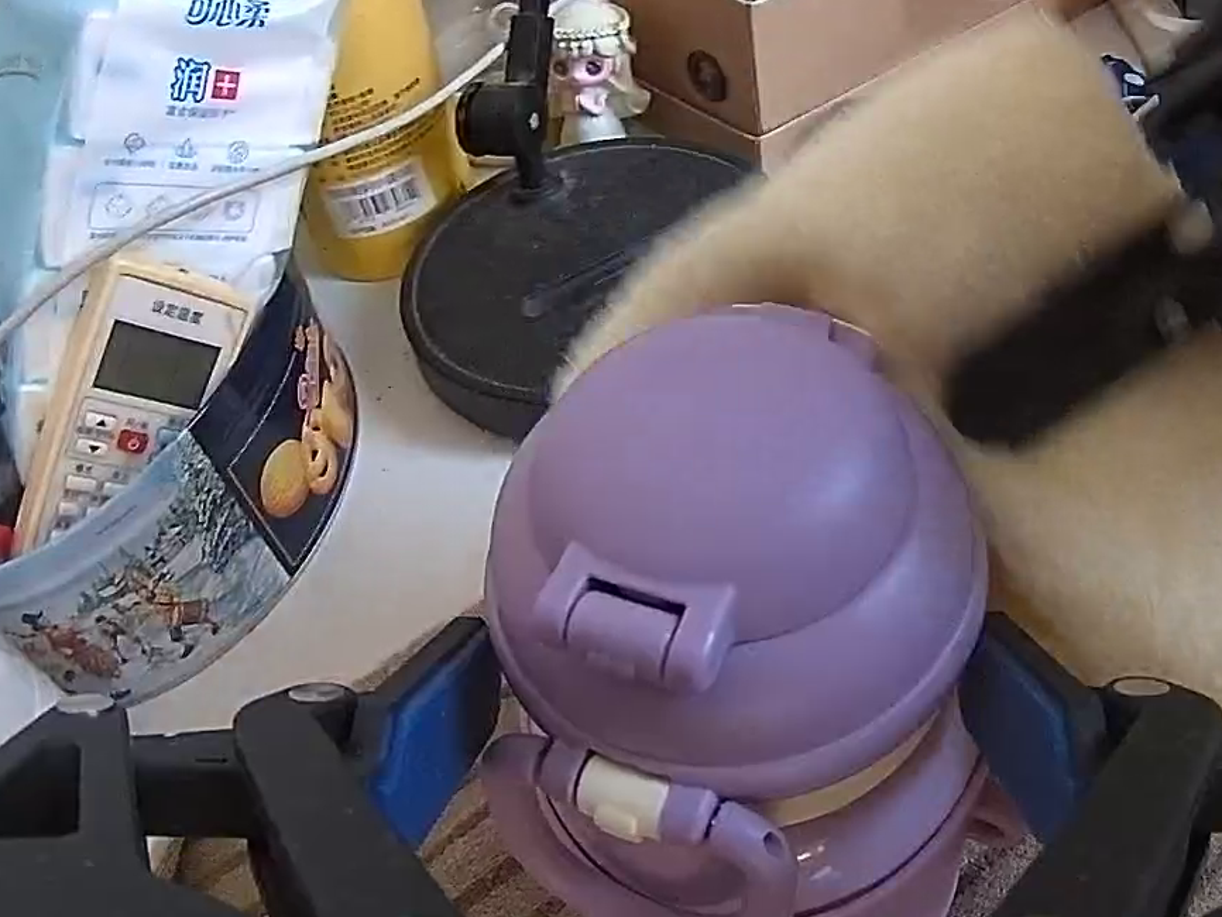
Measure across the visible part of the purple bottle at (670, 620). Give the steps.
Real size ≈ 6.4 cm
Edge pixels: (489, 625), (983, 613)
Apparent size = √((983 - 489)² + (625 - 613)²) = 494 px
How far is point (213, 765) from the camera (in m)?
0.089
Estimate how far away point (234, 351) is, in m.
0.312
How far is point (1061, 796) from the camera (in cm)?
10.6
